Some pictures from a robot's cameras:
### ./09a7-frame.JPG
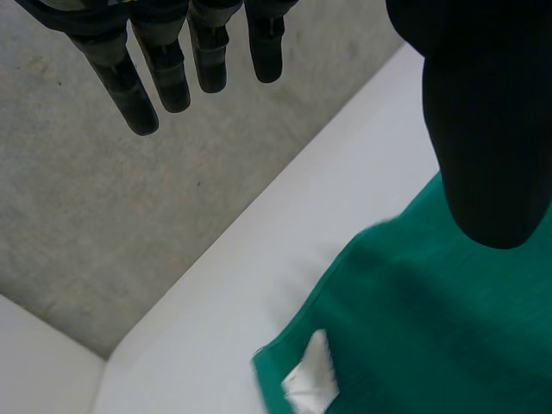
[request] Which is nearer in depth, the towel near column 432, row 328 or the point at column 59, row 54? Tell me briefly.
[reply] That's the towel near column 432, row 328.
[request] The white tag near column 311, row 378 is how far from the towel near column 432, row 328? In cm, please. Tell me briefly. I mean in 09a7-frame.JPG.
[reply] Around 9.0 centimetres.
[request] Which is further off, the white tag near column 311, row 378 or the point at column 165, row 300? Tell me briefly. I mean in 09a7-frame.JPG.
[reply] I think the point at column 165, row 300.
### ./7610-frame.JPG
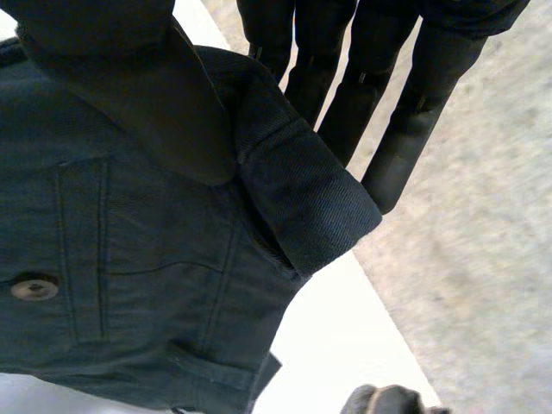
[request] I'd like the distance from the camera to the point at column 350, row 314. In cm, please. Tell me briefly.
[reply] I'd estimate 58.8 centimetres.
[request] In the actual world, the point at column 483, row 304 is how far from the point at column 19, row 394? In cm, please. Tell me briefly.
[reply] My estimate is 67.1 centimetres.
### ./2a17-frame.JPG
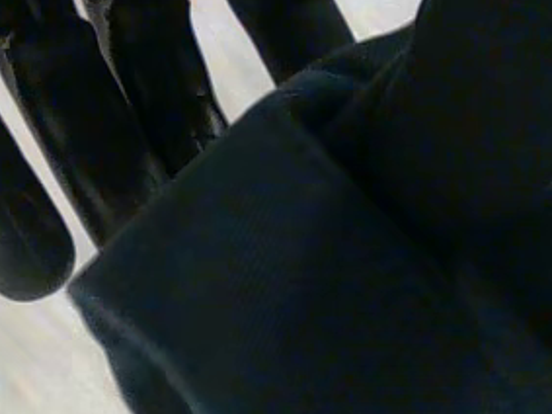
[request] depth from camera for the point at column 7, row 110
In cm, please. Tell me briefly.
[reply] Somewhere near 54.6 centimetres.
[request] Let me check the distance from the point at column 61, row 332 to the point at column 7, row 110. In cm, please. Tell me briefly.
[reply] 16.5 centimetres or so.
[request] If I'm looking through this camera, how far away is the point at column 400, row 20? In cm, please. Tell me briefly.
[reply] Depth: 67.7 centimetres.
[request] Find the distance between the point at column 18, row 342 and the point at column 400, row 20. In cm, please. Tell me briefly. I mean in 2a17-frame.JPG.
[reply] I get 41.1 centimetres.
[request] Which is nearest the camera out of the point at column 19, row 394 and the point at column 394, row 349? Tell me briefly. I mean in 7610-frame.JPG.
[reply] The closer one is the point at column 19, row 394.
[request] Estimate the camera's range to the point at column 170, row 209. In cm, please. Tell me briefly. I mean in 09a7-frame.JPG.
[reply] Somewhere near 63.2 centimetres.
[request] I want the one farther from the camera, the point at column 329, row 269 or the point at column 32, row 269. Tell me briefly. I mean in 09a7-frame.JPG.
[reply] The point at column 32, row 269 is further.
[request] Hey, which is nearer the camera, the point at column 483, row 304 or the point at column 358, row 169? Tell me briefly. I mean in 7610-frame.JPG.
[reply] The point at column 483, row 304 is closer.
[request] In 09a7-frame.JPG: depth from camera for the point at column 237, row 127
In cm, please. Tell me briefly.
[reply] Estimated at 64.8 centimetres.
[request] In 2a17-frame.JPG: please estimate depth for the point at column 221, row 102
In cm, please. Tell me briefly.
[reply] I'd estimate 60.9 centimetres.
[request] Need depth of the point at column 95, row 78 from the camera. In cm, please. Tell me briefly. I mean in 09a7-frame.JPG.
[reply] Estimated at 56.2 centimetres.
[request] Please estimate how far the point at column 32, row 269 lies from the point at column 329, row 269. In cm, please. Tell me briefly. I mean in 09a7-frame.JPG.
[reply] Just about 54.3 centimetres.
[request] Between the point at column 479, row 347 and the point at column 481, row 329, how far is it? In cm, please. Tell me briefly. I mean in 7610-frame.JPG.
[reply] Somewhere around 3.3 centimetres.
